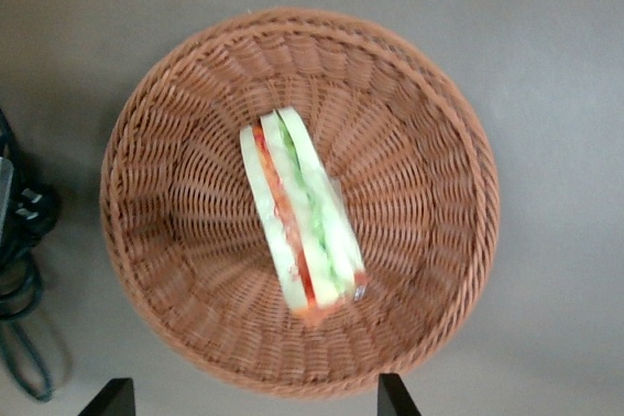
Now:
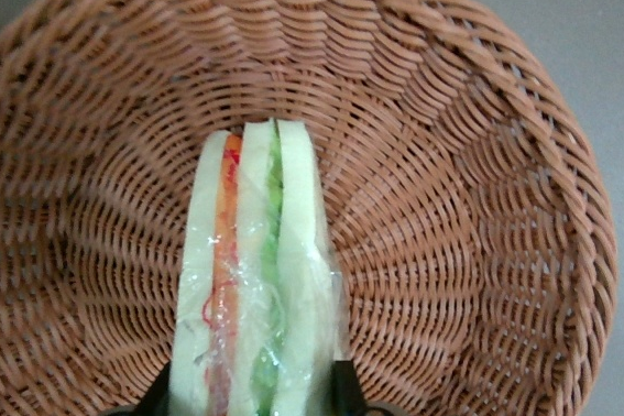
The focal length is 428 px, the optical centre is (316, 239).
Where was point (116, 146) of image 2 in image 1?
[188, 153]
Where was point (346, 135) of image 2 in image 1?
[319, 110]
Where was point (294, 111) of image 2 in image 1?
[285, 104]
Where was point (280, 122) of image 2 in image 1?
[279, 111]
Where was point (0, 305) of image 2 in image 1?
[147, 260]
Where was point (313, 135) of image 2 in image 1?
[300, 114]
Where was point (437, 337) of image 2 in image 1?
[410, 223]
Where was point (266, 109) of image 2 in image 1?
[269, 106]
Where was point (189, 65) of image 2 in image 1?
[219, 93]
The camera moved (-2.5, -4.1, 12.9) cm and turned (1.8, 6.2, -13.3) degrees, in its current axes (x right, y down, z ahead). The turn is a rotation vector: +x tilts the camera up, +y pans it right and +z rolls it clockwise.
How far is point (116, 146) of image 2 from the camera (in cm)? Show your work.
Match in image 1: (188, 153)
Lens distortion: small
Without the rotation = (188, 153) rotated by (-1.8, -6.2, 13.3) degrees = (160, 131)
Shift in x = 160 - 116 = 44 px
Pixels from centre = 160 - 316 = -156 px
Depth = (focal length · move right - pixels from centre · move ahead) / shift = (428 · (-2.5) - (-156) · 12.9) / 44 = (-1070 - (-2012.4)) / 44 = 942.4 / 44 = 21.4 cm
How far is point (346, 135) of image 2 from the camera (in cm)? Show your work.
Match in image 1: (319, 110)
Lens distortion: small
Without the rotation = (319, 110) rotated by (-1.8, -6.2, 13.3) degrees = (301, 123)
Shift in x = 301 - 346 = -45 px
Pixels from centre = 301 - 316 = -15 px
Depth = (focal length · move right - pixels from centre · move ahead) / shift = (428 · (-2.5) - (-15) · 12.9) / (-45) = (-1070 - (-193.5)) / (-45) = -876.5 / (-45) = 19.5 cm
